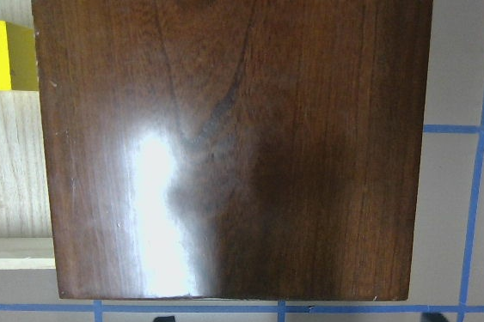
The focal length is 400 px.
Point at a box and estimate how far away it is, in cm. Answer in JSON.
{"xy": [235, 135], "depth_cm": 27.1}
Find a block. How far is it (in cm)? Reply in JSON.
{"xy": [9, 54], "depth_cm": 29.5}
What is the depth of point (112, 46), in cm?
25.8
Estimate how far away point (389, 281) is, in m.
0.293
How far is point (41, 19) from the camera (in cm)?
25.4
